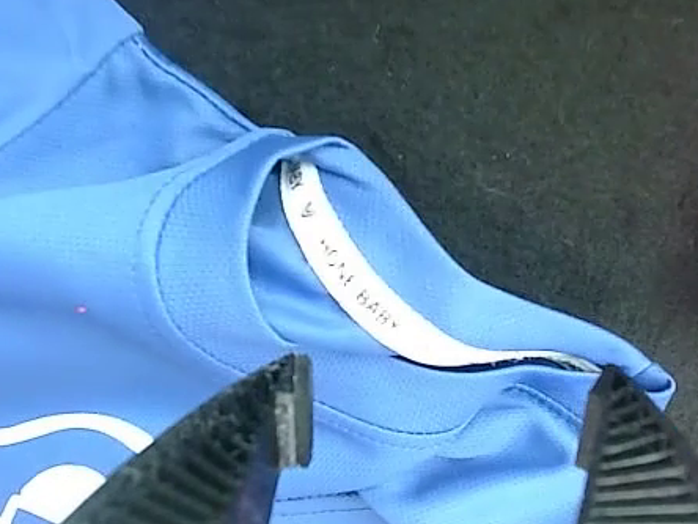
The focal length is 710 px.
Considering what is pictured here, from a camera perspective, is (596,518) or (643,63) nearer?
(596,518)

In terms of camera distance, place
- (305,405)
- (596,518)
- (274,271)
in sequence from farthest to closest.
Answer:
(274,271) > (305,405) > (596,518)

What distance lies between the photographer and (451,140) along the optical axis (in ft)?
0.655

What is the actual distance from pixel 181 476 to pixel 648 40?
165 millimetres

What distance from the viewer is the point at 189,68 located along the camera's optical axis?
19.6 cm

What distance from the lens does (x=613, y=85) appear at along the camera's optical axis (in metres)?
0.196

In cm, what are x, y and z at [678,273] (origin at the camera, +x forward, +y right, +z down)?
(20.9, 9.5, 0.3)

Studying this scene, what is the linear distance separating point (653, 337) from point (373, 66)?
114mm

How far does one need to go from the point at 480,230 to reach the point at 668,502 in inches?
4.70

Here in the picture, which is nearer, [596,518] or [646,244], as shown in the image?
[596,518]

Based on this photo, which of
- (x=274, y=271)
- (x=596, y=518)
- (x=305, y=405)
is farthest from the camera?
(x=274, y=271)

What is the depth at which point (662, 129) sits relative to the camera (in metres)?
0.198

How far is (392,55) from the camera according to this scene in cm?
19.4

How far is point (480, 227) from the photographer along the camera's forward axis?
20.6cm

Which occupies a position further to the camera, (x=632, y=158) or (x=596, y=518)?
(x=632, y=158)

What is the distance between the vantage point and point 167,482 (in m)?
0.096

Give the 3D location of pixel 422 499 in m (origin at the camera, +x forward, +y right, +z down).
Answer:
(0.187, 0.019, 0.062)

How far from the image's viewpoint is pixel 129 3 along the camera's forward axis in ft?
0.628

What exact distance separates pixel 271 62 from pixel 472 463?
12.0 cm

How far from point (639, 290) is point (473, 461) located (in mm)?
71

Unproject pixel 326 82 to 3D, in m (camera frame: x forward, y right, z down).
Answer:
(0.196, -0.006, -0.049)

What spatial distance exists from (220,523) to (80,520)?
0.056 feet

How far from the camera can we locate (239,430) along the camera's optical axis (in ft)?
0.357
